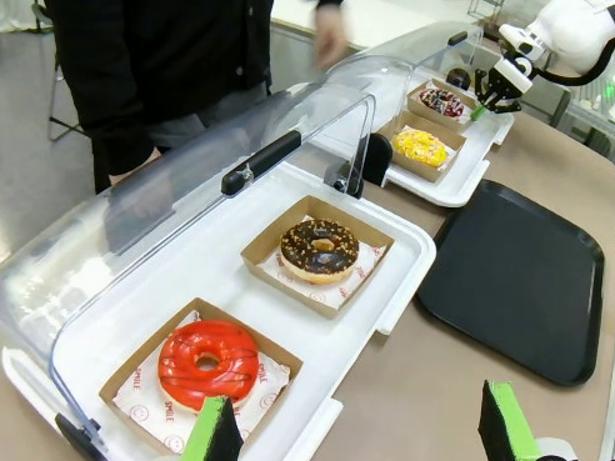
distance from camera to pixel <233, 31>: 643 millimeters
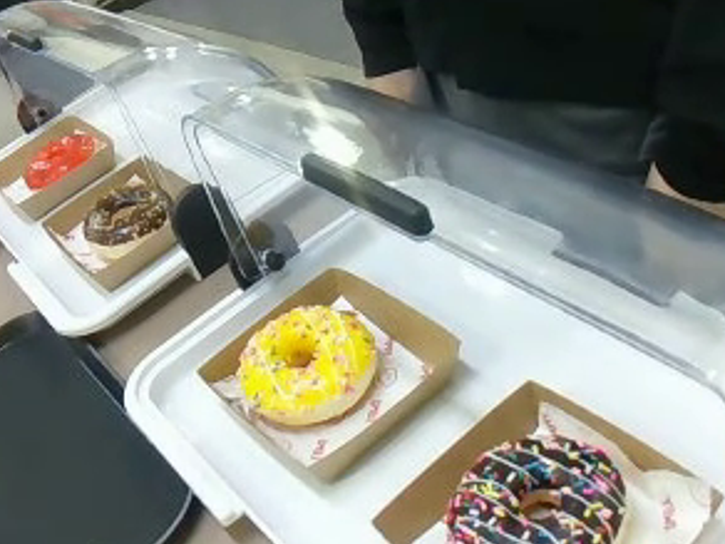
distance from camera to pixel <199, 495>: 539 millimeters
